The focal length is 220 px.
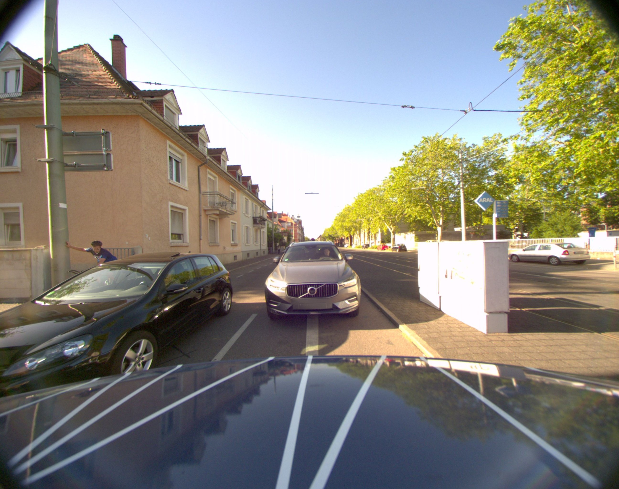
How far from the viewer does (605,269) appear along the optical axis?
1175 centimetres

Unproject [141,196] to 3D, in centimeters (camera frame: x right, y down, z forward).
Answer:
(-726, -216, 933)

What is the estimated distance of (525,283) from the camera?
301 inches

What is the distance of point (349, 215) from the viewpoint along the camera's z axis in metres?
75.0

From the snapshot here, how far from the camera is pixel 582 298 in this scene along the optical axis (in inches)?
220

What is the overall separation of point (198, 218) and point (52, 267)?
8389mm

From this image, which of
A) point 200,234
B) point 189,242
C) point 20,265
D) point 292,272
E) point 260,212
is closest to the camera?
point 292,272

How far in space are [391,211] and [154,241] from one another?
126 ft

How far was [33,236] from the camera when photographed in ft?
30.4

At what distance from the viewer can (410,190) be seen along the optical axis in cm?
2727

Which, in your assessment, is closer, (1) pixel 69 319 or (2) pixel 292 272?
(1) pixel 69 319

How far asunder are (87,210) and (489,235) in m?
56.8

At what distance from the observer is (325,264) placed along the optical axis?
538 centimetres

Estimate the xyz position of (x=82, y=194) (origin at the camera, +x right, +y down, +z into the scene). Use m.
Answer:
(-9.67, -2.22, 9.19)

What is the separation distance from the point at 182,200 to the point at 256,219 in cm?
1488

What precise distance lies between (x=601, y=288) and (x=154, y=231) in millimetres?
16557

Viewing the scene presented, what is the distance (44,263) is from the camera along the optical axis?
5.86m

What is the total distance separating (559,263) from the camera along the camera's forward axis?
13.5 m

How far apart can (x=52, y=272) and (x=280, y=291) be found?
6583mm

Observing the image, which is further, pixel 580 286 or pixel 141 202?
pixel 141 202

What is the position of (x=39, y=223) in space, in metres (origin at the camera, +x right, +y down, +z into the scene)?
(-11.56, -1.01, 9.25)

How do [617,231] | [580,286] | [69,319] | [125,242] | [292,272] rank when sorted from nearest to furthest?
[69,319] < [292,272] < [580,286] < [125,242] < [617,231]

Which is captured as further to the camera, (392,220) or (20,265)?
(392,220)
